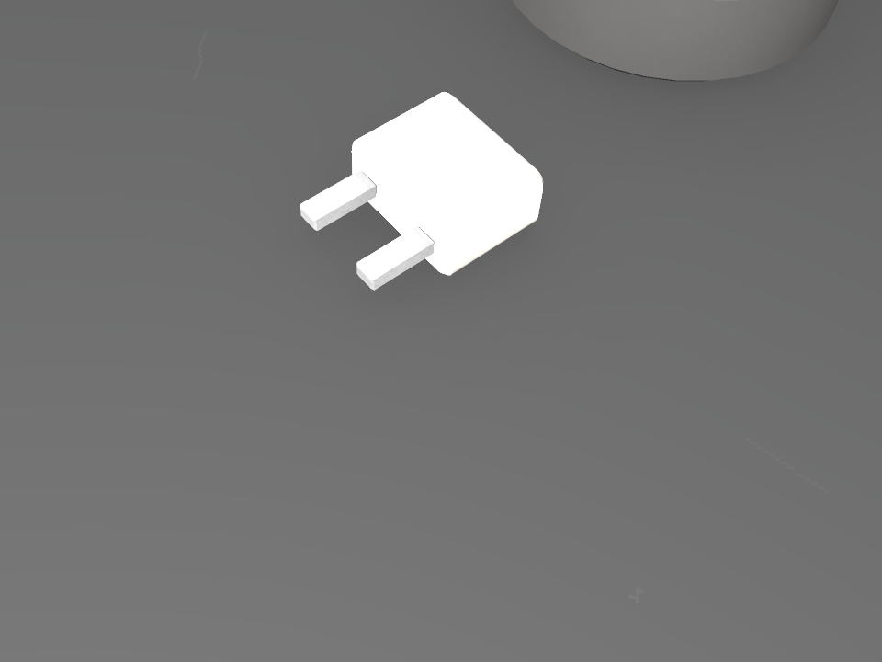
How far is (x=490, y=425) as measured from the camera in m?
0.24

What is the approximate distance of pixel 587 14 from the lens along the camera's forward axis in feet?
0.97

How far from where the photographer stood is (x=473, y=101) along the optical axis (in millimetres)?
301

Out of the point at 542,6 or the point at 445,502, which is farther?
the point at 542,6

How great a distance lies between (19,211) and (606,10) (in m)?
0.16

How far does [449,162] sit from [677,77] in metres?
0.08

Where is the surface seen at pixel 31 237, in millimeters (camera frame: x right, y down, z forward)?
(-98, -22, 268)

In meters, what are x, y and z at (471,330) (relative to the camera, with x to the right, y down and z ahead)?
(0.007, 0.000, 0.259)

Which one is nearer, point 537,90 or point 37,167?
point 37,167

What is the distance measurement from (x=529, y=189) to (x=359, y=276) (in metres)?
0.04

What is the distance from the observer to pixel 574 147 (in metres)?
0.29

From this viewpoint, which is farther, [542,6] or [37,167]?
[542,6]

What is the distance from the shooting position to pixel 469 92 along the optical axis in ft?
0.99

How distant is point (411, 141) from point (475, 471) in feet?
0.27

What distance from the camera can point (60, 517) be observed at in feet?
0.75

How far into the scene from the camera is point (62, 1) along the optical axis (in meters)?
0.32

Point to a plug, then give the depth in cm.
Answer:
[434, 189], 25.8 cm

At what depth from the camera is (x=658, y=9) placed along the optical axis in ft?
0.94
